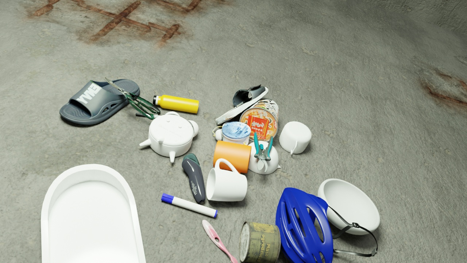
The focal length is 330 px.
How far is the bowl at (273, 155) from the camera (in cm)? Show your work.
Edges: (263, 141), (263, 174)
Real span across the line of sight ~ 10.1 cm
Span in the image = 174 - 141 = 33 px
Distance from the camera = focal length * real span / span in the image = 330 * 10.1 / 33 = 101.0 cm
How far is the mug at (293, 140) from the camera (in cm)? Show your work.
Edges: (303, 123), (286, 151)
Real span across the line of sight ~ 10.4 cm
Span in the image = sqrt((303 - 286)**2 + (151 - 123)**2) = 33 px
Distance from the camera = focal length * real span / span in the image = 330 * 10.4 / 33 = 104.0 cm
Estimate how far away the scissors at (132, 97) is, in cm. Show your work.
Edges: (105, 77), (156, 117)
Real span across the line of sight ~ 19.5 cm
Span in the image = sqrt((156 - 105)**2 + (117 - 77)**2) = 65 px
Distance from the camera = focal length * real span / span in the image = 330 * 19.5 / 65 = 99.0 cm
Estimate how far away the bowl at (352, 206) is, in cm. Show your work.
Edges: (320, 184), (376, 229)
Real span across the line of sight ~ 19.5 cm
Span in the image = sqrt((376 - 320)**2 + (229 - 184)**2) = 72 px
Distance from the camera = focal length * real span / span in the image = 330 * 19.5 / 72 = 89.4 cm
